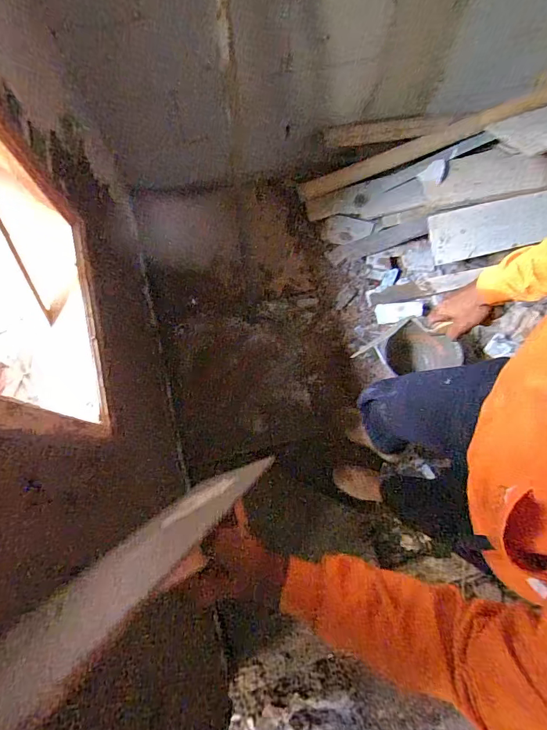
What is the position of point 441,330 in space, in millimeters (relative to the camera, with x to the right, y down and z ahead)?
(291, -60, 698)

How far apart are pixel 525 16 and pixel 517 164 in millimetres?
353

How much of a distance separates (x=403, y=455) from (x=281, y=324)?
610 mm

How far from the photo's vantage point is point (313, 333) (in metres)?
1.445

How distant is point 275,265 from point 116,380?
67.5cm

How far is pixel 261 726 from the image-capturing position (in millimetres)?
1148

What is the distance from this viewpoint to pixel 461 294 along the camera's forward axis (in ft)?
2.090

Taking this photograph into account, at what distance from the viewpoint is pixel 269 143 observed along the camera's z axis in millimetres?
1334

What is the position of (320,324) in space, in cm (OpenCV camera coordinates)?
(16.8, -14.7, 144.6)

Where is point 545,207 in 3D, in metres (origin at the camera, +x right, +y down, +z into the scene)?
(0.807, -0.468, 1.191)

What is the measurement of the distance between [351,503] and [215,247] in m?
0.992

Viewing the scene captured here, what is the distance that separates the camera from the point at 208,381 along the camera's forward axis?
1382 millimetres

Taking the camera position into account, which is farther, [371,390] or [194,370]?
[194,370]

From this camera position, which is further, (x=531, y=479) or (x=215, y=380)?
(x=215, y=380)

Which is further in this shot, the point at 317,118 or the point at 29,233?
the point at 317,118

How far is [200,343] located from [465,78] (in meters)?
1.133

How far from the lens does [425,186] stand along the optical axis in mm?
1329

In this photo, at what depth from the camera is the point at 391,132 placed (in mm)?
1320

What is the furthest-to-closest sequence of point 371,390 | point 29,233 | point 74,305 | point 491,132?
point 491,132 → point 371,390 → point 74,305 → point 29,233

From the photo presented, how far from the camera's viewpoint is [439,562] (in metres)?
1.244

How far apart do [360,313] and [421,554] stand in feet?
2.673

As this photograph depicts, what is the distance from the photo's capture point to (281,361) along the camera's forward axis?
1415mm

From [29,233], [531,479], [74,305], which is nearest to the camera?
[531,479]
